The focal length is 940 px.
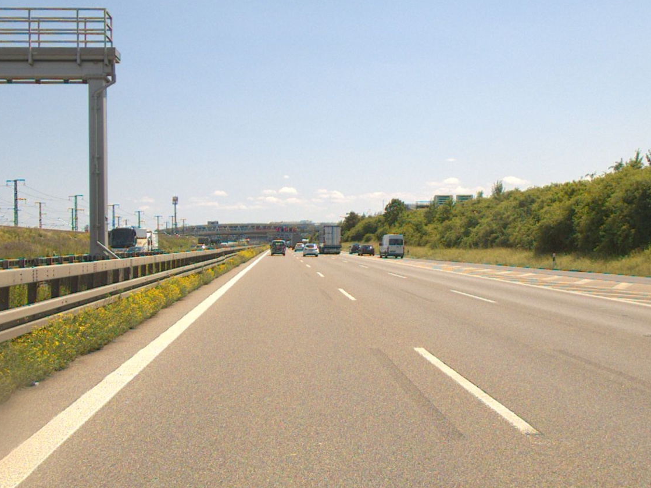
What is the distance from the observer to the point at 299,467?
630 centimetres

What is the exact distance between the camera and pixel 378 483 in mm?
5934

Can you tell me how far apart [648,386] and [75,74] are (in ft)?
59.7

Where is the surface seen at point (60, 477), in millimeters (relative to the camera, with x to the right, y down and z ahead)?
(-1704, 1431, 5975)

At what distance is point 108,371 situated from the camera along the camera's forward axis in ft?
35.1

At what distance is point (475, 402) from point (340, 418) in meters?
1.57

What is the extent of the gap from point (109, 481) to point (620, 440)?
12.9 ft

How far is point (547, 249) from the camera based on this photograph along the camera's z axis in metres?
74.4

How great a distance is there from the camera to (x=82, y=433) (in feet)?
24.0

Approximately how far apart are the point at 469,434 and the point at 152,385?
12.1 feet

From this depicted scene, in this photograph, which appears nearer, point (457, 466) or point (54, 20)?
point (457, 466)

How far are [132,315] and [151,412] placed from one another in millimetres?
8011

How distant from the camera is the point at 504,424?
785 cm

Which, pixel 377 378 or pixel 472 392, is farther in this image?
pixel 377 378

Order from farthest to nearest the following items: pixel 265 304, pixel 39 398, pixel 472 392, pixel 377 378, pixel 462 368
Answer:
1. pixel 265 304
2. pixel 462 368
3. pixel 377 378
4. pixel 472 392
5. pixel 39 398

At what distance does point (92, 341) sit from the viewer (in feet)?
41.5

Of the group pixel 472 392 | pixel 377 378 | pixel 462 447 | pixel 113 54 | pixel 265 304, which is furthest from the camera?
pixel 113 54

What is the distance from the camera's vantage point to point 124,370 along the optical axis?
1078 centimetres

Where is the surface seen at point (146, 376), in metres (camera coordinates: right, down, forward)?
(-1.97, 1.39, 10.25)

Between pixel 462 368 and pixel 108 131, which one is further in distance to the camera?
pixel 108 131

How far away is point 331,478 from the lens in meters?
5.98

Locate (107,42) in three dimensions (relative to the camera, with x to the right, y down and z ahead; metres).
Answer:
(-5.68, -5.01, 24.24)

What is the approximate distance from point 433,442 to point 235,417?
1912 millimetres
